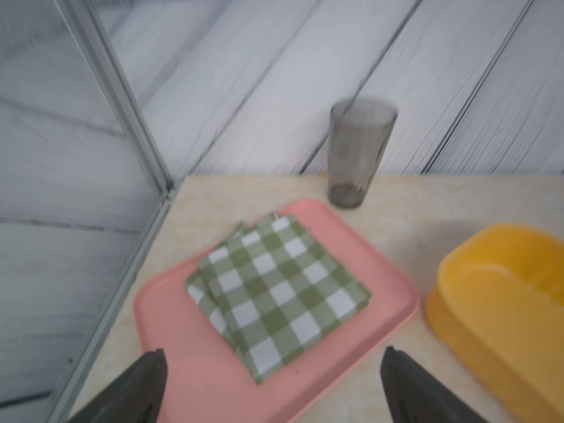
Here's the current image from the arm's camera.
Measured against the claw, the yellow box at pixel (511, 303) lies right.
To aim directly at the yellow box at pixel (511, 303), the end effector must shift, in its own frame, down.
